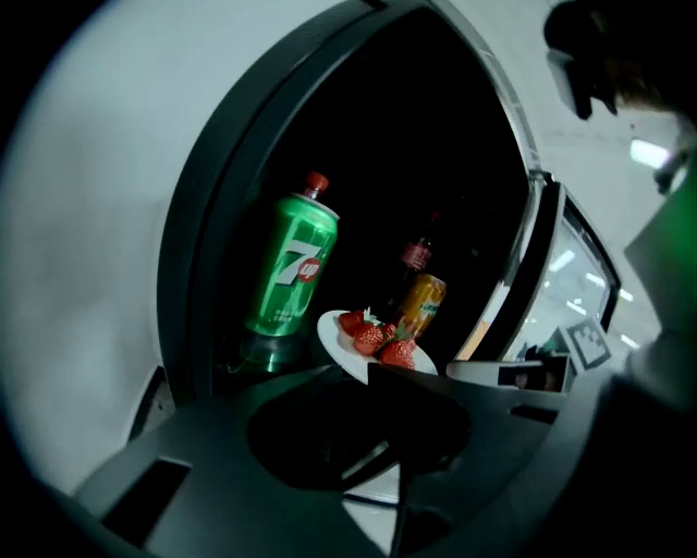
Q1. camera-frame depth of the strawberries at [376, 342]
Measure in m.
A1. 0.161 metres

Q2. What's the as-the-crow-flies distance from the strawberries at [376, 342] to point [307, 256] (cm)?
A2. 10.9 centimetres

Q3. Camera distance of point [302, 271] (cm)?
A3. 12.2 centimetres

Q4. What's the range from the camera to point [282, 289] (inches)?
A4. 4.7 inches

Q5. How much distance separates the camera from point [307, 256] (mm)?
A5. 120 millimetres

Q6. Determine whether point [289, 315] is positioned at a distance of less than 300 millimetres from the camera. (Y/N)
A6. Y

